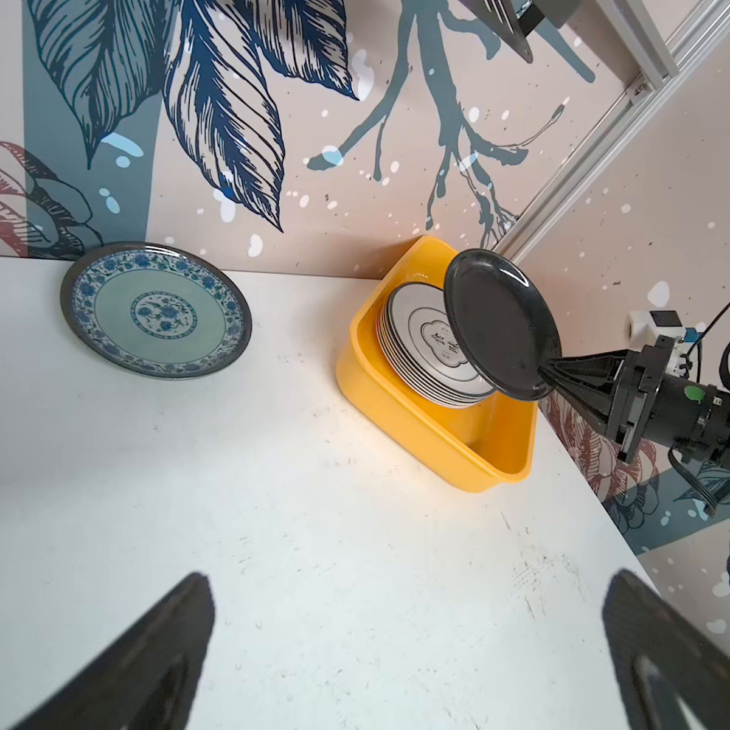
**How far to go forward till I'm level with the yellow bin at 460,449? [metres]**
0.263 metres more.

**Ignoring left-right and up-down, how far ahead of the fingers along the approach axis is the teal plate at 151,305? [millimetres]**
Approximately 302 millimetres.

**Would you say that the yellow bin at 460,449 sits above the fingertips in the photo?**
Yes.

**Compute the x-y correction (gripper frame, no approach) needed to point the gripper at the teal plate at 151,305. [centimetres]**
The gripper should go 23.3 centimetres left and 4.4 centimetres down.

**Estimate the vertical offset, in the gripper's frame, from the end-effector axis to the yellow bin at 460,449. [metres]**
In the gripper frame, the vertical correction needed to align with the yellow bin at 460,449 is 0.172 metres down.

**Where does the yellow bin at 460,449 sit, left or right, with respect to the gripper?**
Confirmed: right.

